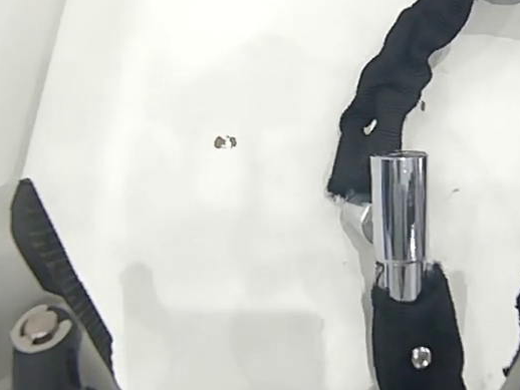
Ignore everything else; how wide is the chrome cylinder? 1.7cm
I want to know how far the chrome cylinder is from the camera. 14.9cm
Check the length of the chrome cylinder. 4.8cm
